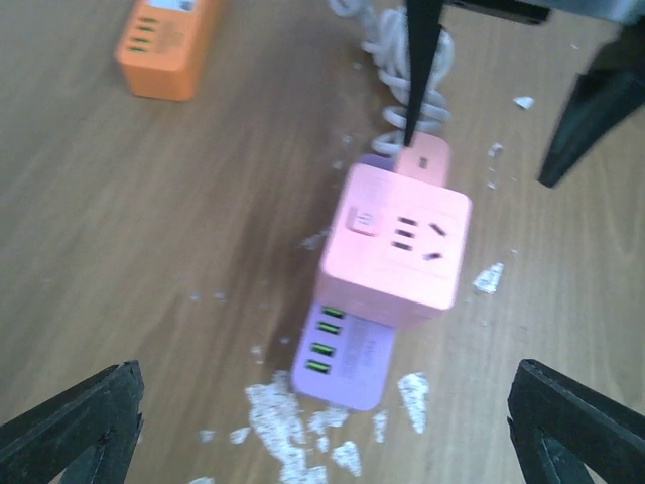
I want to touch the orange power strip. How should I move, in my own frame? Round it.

Left by 12 centimetres, then up by 8 centimetres, then forward by 25 centimetres

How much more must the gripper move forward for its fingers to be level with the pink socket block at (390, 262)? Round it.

Approximately 8 centimetres

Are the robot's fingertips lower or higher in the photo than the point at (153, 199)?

Lower

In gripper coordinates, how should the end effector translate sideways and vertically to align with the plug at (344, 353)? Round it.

Right by 1 centimetre, then down by 7 centimetres

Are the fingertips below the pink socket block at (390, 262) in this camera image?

Yes

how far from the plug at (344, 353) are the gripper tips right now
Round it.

Approximately 12 centimetres

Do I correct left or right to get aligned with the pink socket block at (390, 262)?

Right

